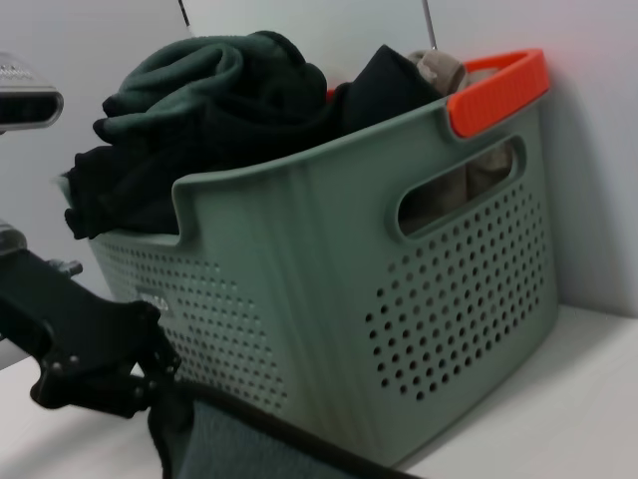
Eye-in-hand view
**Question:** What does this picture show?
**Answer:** It shows a black gripper holding a piece of fabric in front of a laundry basket filled with clothes or cloth.

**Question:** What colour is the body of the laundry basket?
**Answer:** The body of the basket is a greyish green.

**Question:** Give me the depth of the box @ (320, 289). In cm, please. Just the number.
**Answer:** 32.3

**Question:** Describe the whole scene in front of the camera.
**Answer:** A plastic laundry basket with small round holes in its sides stands on a white surface against a pale wall, piled with dark and beige fabric. At the left, a black gripper is holding the edge of a piece of dark fabric. Part of another device is visible at the left edge of the photo.

